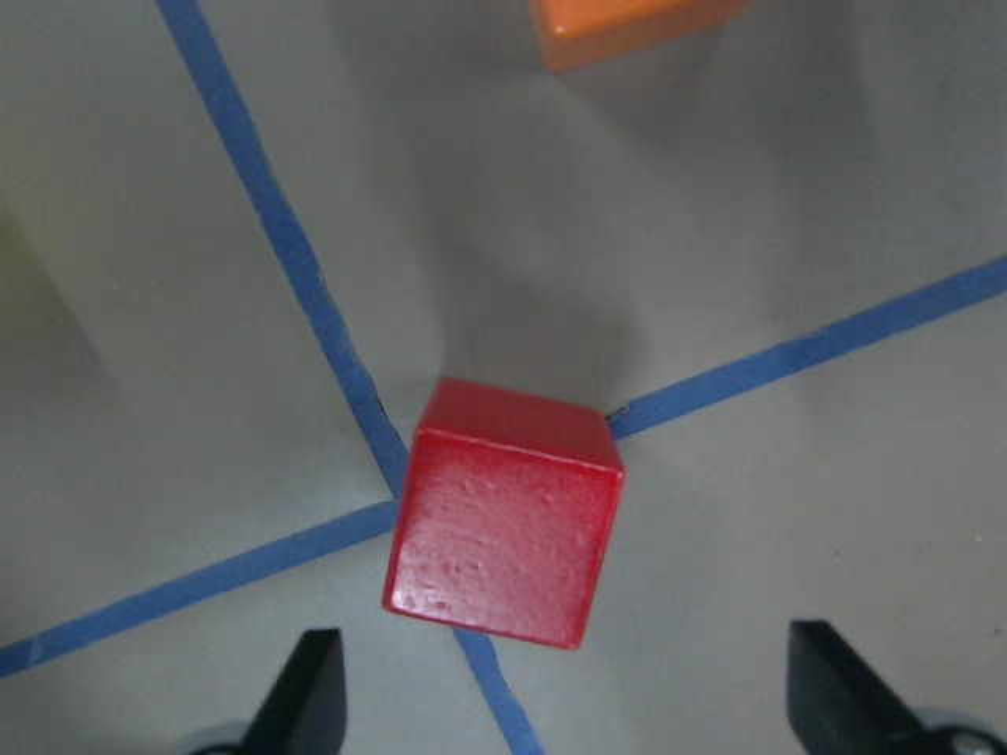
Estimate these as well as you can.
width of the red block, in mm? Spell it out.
forty-nine millimetres
